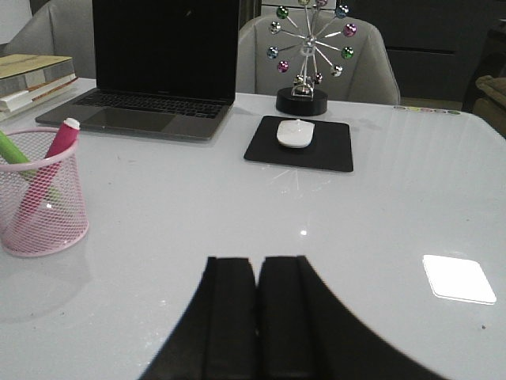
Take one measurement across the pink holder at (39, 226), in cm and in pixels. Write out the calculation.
Actual size ≈ 12.7 cm
Edge pixels: (44, 127), (44, 254)
Size in pixels = 254 - 127 = 127 px
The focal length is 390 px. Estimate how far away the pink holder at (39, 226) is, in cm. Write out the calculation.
Depth = focal length · actual size / size in pixels = 390 · 12.7 / 127 = 39.0 cm
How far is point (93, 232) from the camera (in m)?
0.41
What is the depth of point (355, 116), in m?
0.78
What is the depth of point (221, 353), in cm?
7.7
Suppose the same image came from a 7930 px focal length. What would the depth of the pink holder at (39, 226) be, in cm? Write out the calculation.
Depth = focal length · actual size / size in pixels = 7930 · 12.7 / 127 = 793.0 cm
